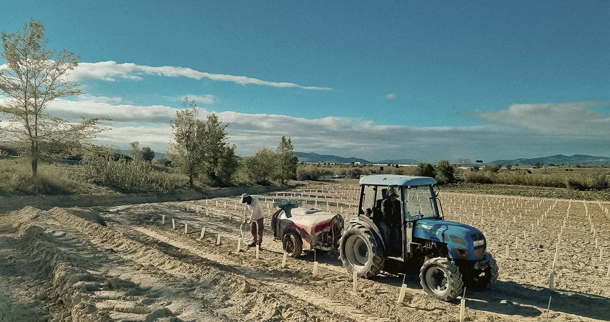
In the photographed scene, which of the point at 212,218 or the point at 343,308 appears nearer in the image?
the point at 343,308

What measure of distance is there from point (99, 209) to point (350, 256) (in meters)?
15.9

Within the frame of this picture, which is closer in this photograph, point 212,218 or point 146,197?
point 212,218

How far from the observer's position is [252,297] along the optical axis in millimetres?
6582

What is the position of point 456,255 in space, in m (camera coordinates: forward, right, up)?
(6.68, 2.86, -1.77)

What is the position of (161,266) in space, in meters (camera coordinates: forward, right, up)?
(8.64, -3.50, -2.57)

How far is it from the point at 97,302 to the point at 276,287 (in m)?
3.25

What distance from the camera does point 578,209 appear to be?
86.7ft

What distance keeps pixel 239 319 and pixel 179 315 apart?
990 millimetres

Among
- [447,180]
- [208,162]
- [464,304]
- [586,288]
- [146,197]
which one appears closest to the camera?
[464,304]

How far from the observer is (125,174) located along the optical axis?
92.4 feet

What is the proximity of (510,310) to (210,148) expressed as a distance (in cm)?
3263

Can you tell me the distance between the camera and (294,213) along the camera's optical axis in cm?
1034

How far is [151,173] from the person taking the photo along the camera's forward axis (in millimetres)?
30500

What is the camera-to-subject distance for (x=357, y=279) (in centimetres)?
755

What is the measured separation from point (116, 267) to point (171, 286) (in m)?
2.31

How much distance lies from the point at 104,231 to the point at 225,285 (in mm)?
7116

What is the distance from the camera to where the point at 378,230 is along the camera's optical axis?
25.4 feet

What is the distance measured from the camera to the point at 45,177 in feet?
76.5

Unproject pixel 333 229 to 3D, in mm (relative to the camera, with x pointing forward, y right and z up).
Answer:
(9461, 758, -1837)

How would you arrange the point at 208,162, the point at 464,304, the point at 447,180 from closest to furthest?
the point at 464,304 < the point at 208,162 < the point at 447,180

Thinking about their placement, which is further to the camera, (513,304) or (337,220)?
(337,220)

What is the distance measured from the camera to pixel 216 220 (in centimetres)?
1662
